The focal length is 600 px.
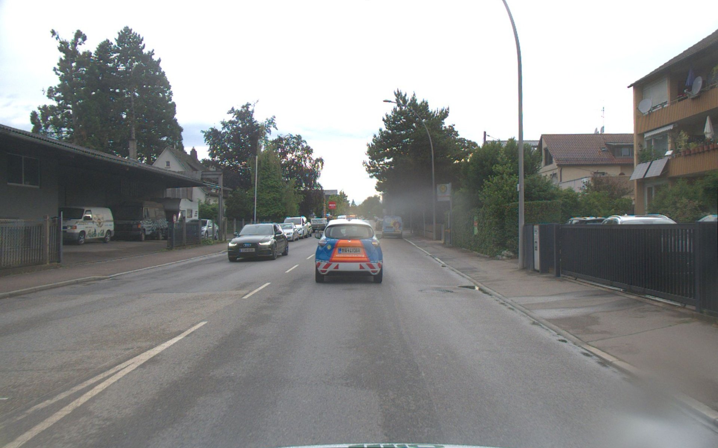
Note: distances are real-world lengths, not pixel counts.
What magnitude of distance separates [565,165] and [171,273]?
166ft

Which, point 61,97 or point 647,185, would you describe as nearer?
point 647,185

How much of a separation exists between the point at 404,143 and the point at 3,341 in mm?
48306

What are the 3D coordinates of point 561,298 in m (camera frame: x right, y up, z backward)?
(3.86, -1.46, -11.87)

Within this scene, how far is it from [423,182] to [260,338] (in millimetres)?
46646

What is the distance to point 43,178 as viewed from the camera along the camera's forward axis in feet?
91.6

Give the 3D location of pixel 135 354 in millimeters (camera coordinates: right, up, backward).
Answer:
(-2595, -1455, -6847)

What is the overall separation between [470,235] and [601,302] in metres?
18.3

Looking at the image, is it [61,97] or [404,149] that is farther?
[61,97]

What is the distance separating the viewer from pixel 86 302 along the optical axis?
11.8m

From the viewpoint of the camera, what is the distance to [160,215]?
40.3m

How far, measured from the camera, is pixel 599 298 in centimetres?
1138

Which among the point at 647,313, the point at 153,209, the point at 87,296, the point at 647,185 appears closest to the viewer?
the point at 647,313

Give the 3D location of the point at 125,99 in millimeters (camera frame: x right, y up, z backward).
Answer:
(-27552, 13292, -69414)

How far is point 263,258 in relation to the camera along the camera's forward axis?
79.8 ft

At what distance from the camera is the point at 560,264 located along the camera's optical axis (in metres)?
18.3

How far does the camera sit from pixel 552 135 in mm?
65826

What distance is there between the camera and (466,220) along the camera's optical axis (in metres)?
29.7

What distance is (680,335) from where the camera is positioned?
7.73 metres

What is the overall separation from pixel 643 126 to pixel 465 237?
13.9m

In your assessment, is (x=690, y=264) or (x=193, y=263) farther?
(x=193, y=263)

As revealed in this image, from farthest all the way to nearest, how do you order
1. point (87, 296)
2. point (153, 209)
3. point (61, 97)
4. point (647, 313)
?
point (61, 97)
point (153, 209)
point (87, 296)
point (647, 313)

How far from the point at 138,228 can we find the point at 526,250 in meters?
26.2
